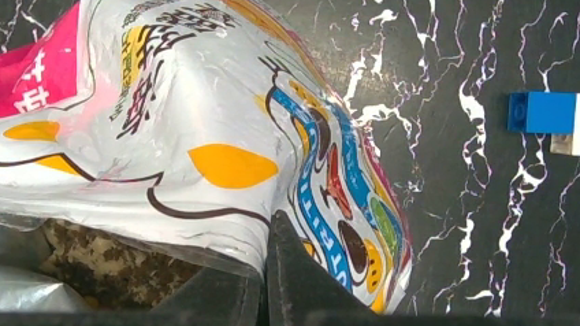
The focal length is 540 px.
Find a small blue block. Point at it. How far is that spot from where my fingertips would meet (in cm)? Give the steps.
Where the fingertips would meet: pixel (266, 223), depth ≈ 14.9 cm
Small blue block: pixel (534, 111), depth ≈ 41.4 cm
Forward = object depth − fingertip depth = 41.4 − 14.9 = 26.5 cm
Right of the fingertips ≈ 20.5 cm
Down from the fingertips ≈ -5.1 cm
Straight-line distance = √(forward² + right² + down²) = √(26.5² + 20.5² + (-5.1)²) = 33.9 cm
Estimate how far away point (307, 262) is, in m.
0.104
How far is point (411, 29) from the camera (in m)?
0.436
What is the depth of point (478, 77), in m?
0.442
